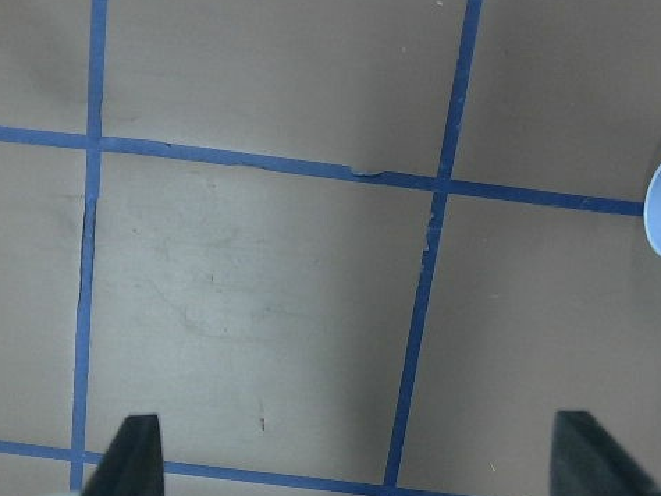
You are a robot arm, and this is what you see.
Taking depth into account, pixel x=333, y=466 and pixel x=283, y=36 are 311 millimeters apart.
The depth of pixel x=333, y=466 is 490 millimeters.
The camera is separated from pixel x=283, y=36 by 429 millimeters.
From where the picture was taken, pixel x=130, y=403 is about 476 millimeters away.
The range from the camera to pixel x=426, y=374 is 478 millimeters.
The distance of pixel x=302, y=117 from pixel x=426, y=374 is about 204 millimeters.
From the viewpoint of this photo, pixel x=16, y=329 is 462 millimeters away.
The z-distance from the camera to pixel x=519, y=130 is 445 millimeters.
